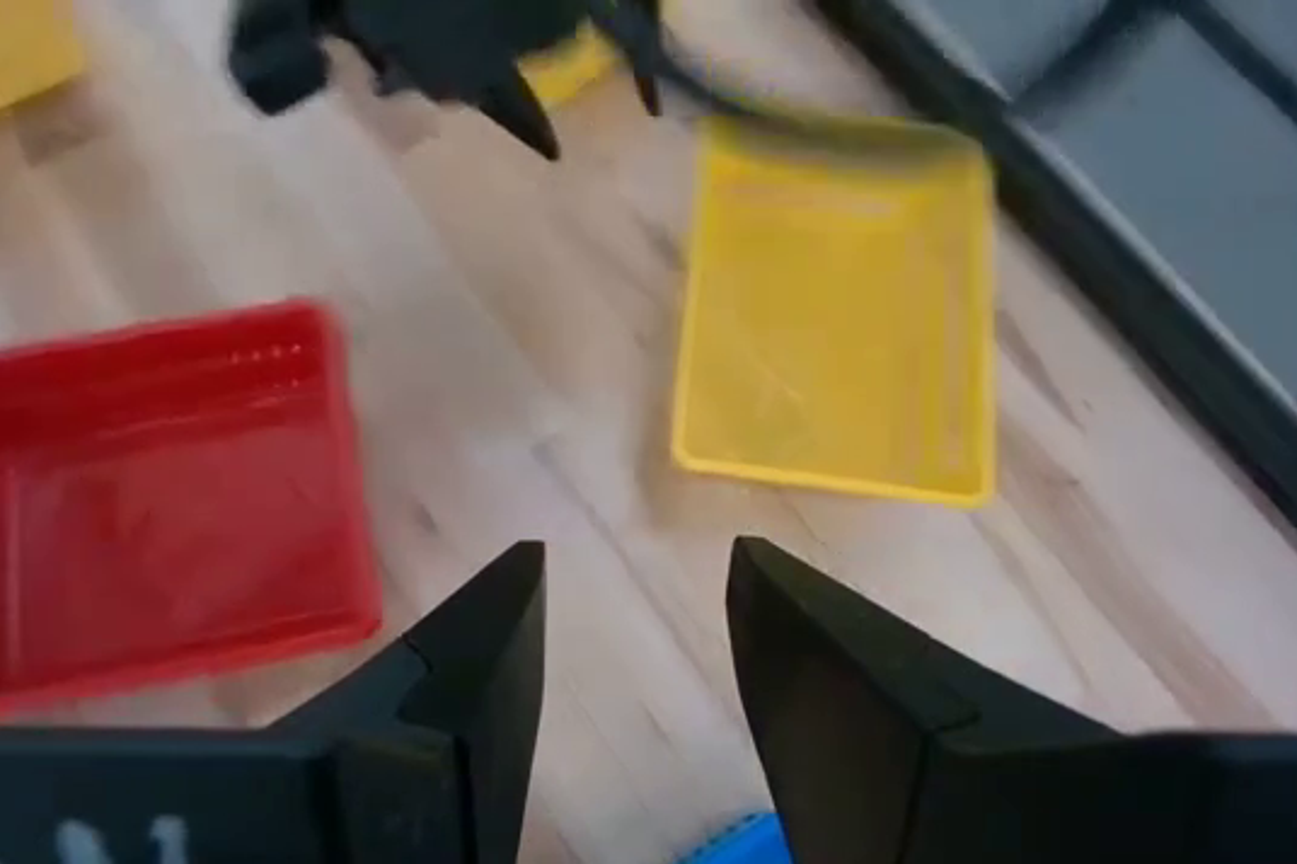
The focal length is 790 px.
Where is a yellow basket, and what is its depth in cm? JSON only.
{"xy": [833, 378], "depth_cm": 34.3}
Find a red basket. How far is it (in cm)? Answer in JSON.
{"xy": [107, 523], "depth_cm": 30.2}
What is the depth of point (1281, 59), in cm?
146.4
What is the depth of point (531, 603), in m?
0.087
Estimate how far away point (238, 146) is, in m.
0.358
